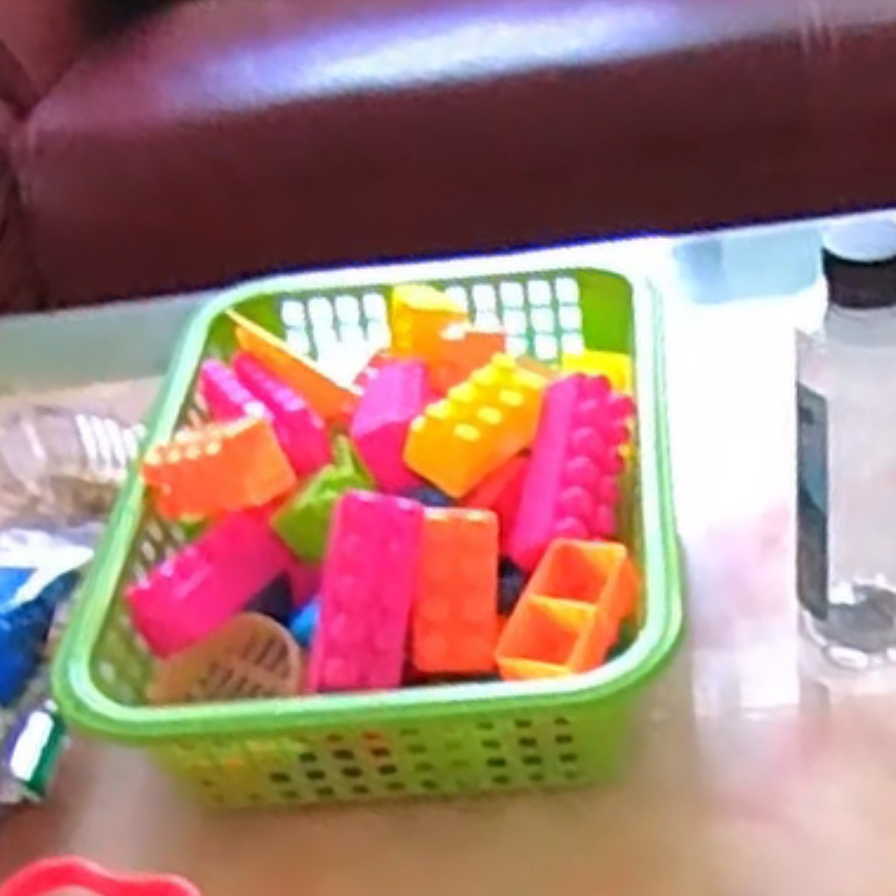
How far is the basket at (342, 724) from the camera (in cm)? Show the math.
Endpoints: (59, 638), (685, 638)
Real size ≈ 26.1 cm
Apparent size = 685 - 59 = 626 px
Focal length ≈ 1560 px
Depth = focal length · real size / apparent size = 1560 · 26.1 / 626 = 65.0 cm
